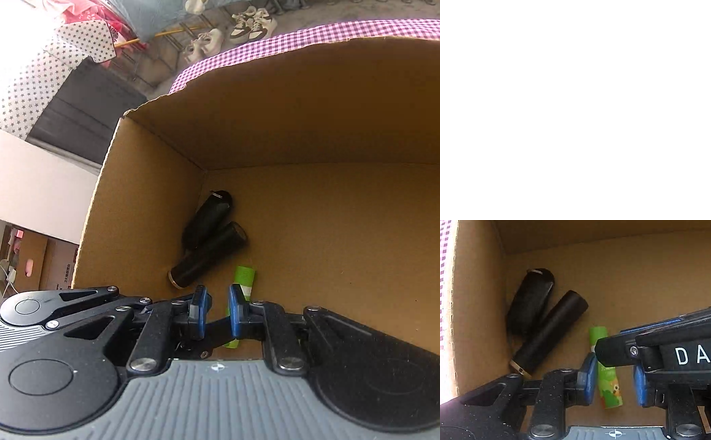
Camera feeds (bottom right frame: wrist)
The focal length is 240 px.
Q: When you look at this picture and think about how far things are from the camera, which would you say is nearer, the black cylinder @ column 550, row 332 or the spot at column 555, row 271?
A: The black cylinder @ column 550, row 332.
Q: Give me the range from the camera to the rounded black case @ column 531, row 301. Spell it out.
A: Nineteen centimetres.
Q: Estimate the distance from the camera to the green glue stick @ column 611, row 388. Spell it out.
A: Seventeen centimetres.
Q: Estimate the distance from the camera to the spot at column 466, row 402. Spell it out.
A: Eight centimetres.
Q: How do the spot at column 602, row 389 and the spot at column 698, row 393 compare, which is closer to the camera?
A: The spot at column 698, row 393.
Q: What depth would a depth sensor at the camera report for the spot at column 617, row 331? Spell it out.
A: Twenty centimetres.
